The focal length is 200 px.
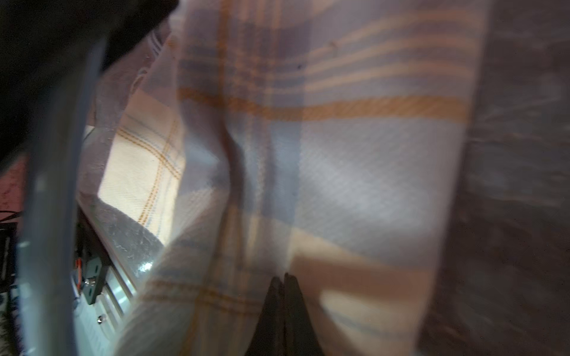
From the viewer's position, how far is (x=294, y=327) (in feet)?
0.211

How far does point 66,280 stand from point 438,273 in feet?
0.536

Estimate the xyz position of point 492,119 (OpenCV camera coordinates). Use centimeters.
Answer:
(10.2, -2.5, 9.6)

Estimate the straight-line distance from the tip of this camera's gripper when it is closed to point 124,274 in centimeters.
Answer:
26.8

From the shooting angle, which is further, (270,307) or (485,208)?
(485,208)

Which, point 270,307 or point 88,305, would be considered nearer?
point 270,307

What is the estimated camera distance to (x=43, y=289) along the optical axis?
6.9 centimetres

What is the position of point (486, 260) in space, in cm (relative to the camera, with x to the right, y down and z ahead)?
(9.6, 3.7, 9.3)

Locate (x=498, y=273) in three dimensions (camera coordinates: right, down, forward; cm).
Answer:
(9.9, 4.2, 9.1)

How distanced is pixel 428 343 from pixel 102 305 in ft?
1.239

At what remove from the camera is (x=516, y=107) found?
0.093 meters

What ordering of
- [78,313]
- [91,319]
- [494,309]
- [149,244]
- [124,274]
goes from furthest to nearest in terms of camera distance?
[78,313], [91,319], [124,274], [149,244], [494,309]

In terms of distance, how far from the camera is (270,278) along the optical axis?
0.402ft

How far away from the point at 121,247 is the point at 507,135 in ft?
1.264

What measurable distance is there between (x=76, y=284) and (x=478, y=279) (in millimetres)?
467

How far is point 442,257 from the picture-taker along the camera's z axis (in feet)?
0.333

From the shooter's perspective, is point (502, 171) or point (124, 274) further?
point (124, 274)

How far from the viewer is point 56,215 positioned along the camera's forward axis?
0.171 feet

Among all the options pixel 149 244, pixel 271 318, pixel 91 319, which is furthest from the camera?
pixel 91 319

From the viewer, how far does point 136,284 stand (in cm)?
24.4

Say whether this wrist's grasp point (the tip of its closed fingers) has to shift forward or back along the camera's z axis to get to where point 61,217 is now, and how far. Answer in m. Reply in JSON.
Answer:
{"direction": "back", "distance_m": 0.042}

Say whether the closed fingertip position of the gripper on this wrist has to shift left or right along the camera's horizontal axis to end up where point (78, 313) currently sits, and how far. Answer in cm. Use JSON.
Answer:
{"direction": "left", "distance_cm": 31.4}

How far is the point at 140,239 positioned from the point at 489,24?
346 millimetres

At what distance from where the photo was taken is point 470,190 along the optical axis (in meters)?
0.098

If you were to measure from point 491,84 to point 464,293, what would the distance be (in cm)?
9.6

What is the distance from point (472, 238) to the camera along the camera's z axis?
0.316 ft

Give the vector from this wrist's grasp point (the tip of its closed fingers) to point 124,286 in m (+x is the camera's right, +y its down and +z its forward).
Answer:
(-0.201, 0.083, 0.160)
